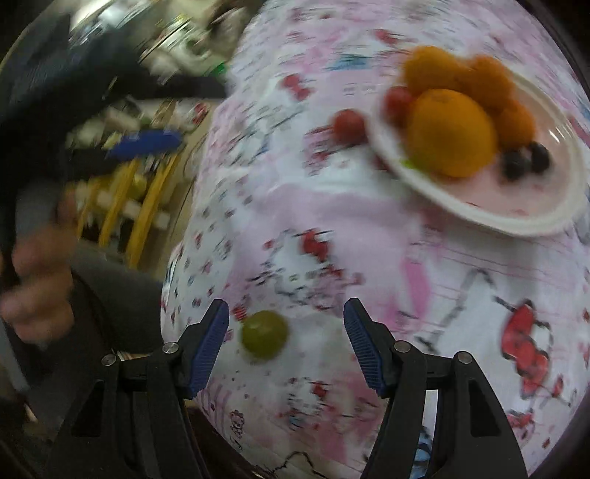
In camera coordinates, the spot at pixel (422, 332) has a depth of 0.11 m.
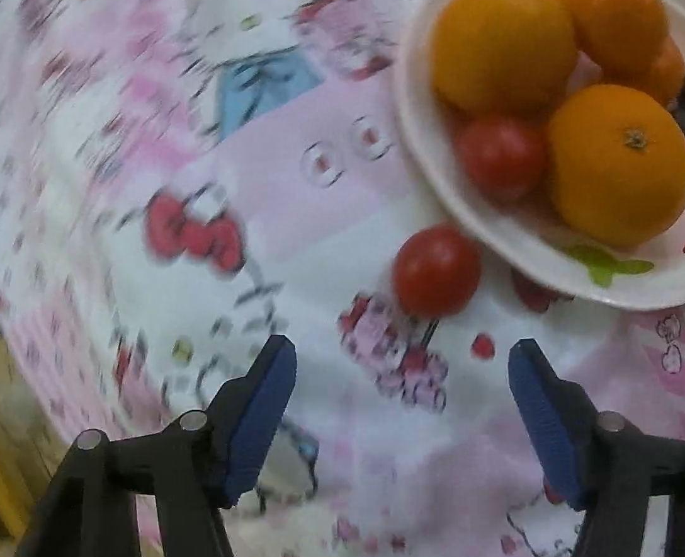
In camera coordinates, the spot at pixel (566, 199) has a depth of 0.12 m.
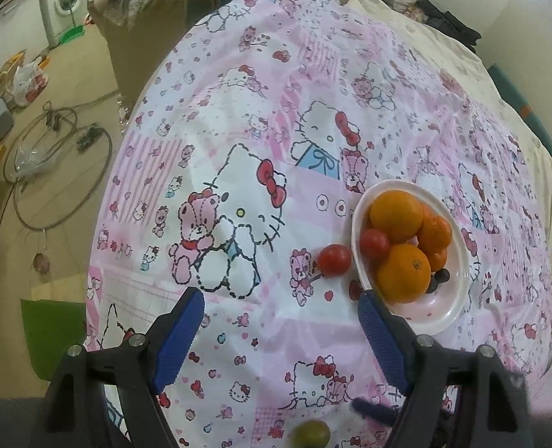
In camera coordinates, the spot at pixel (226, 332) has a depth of 0.17 m.
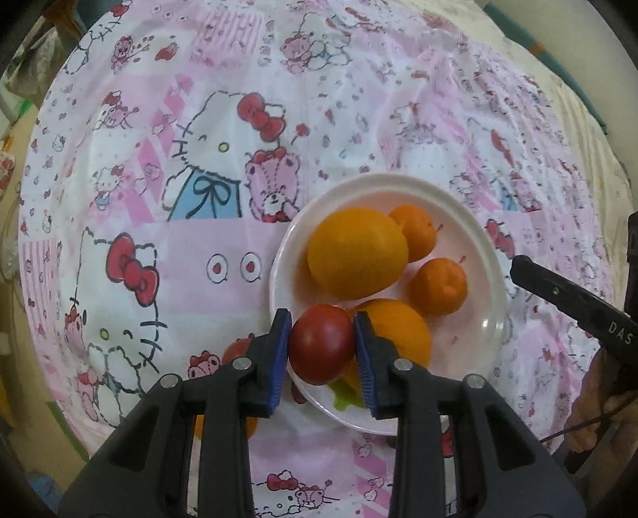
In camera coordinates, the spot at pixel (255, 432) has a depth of 0.13 m.
